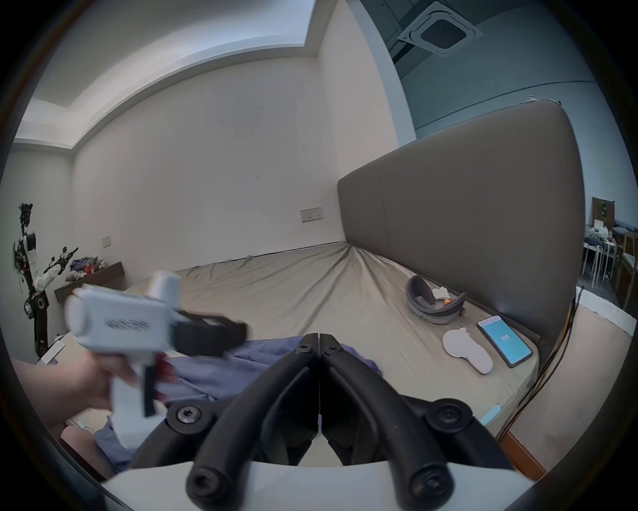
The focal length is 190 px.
| the headboard at [466, 214] z-depth (cm) | 38 |
| the spot at pixel [159, 248] depth (cm) | 128 |
| real distance the spot at pixel [394, 196] to the headboard at [466, 214] (cm) | 36 |
| sensor-to-spot at pixel [453, 264] distance (cm) | 46 |
